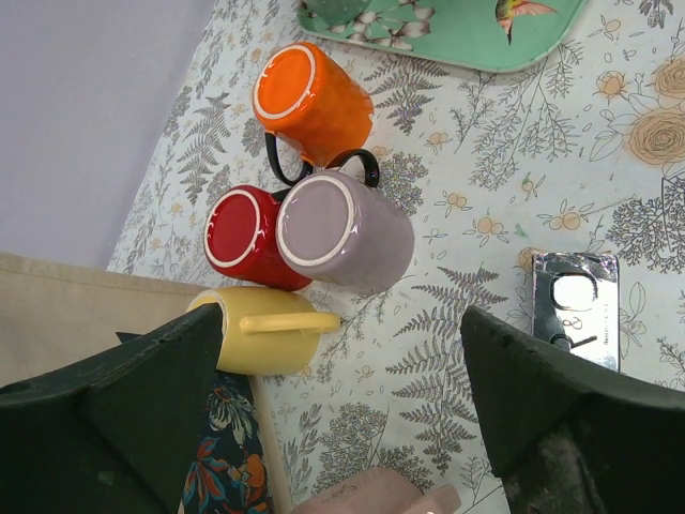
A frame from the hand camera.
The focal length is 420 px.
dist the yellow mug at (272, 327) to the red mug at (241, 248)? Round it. 7 centimeters
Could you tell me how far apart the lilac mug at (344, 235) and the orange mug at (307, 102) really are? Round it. 13 centimeters
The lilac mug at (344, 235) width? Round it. 10 centimeters
